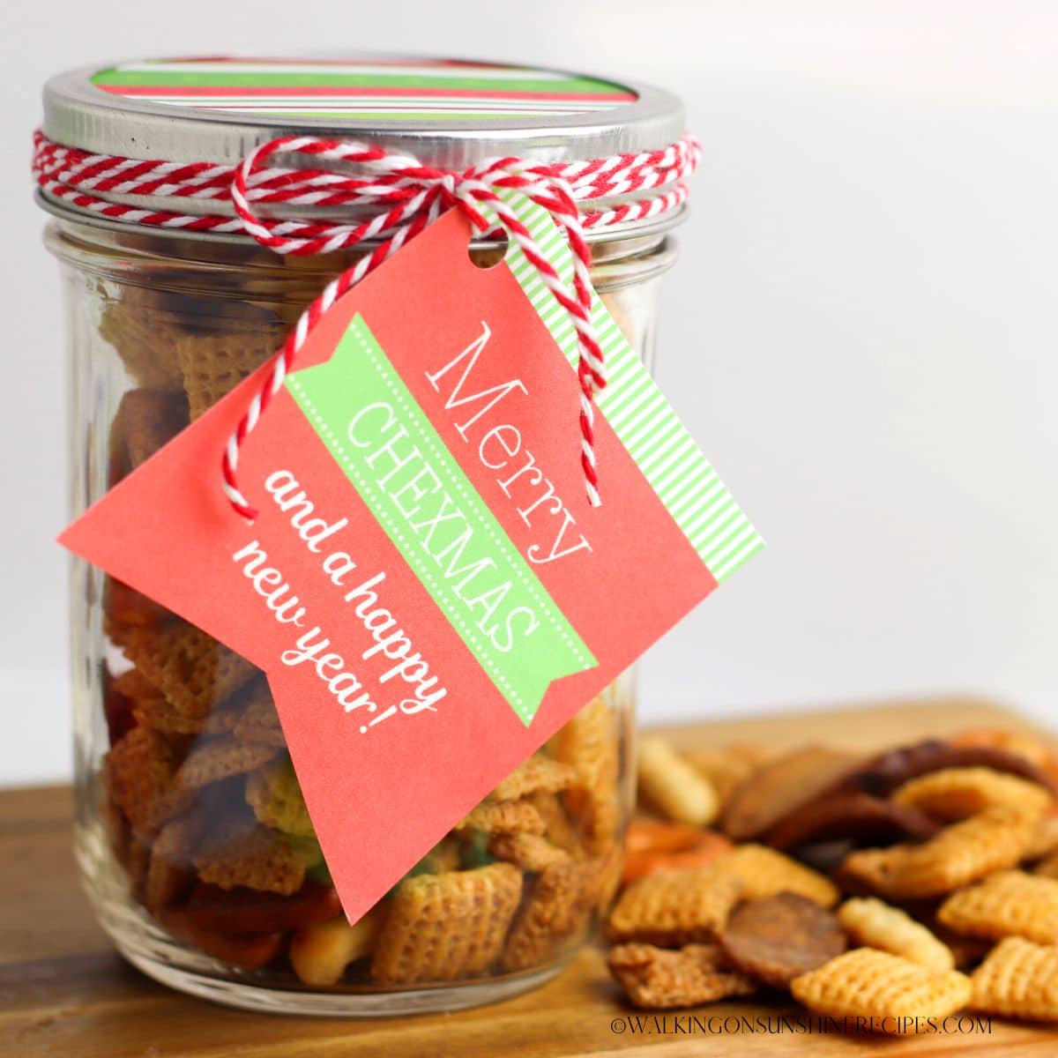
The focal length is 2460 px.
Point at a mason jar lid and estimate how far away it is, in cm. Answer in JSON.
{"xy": [358, 113], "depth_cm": 33.8}
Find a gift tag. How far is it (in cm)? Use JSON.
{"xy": [430, 540], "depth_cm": 32.7}
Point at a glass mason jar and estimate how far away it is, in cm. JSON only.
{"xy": [213, 714], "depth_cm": 33.9}
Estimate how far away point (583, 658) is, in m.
0.339
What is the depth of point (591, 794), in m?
0.363
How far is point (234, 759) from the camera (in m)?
0.338
